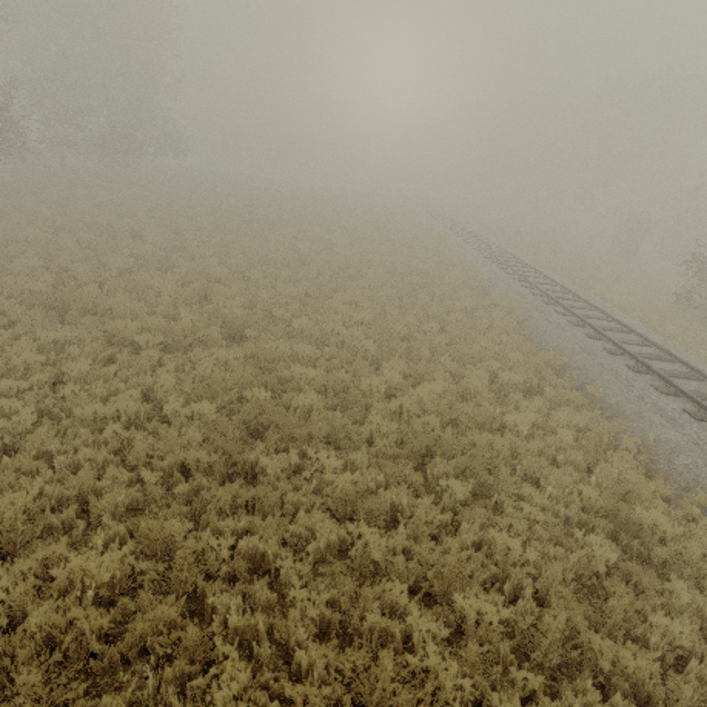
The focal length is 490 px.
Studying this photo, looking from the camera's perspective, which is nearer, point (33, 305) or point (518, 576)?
point (518, 576)

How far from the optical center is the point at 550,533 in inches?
295

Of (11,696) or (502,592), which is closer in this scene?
(11,696)

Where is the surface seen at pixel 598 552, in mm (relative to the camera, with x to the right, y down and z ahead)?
(3245, 2585, 6706)

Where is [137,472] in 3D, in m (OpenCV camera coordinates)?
(-3.26, 1.75, 7.84)

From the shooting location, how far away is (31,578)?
531 cm

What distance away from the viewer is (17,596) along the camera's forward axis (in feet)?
17.3

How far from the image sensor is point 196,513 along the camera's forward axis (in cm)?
714

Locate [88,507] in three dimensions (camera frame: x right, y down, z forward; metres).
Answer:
(-3.56, 2.03, 7.03)

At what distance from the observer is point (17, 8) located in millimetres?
30299

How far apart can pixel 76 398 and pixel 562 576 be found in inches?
323

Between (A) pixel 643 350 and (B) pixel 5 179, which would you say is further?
(B) pixel 5 179

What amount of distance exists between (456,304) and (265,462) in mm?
10914

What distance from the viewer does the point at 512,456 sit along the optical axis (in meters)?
9.56

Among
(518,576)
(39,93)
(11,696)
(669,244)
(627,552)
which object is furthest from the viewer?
(669,244)

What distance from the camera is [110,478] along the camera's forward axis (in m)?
7.27

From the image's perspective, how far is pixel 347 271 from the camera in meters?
20.3

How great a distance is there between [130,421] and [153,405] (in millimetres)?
856

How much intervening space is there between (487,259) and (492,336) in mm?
12445

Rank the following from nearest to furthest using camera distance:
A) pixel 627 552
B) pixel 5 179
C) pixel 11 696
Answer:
pixel 11 696, pixel 627 552, pixel 5 179

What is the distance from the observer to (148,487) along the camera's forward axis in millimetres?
7446
